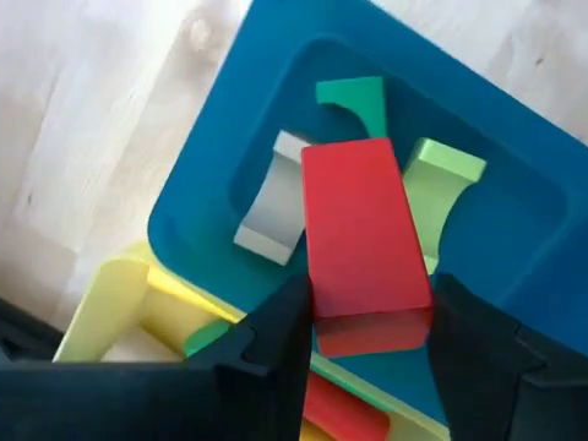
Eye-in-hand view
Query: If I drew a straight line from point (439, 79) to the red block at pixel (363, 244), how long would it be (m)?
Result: 0.098 metres
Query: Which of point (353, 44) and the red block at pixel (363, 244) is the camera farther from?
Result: point (353, 44)
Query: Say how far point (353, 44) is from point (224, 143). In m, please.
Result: 0.079 metres
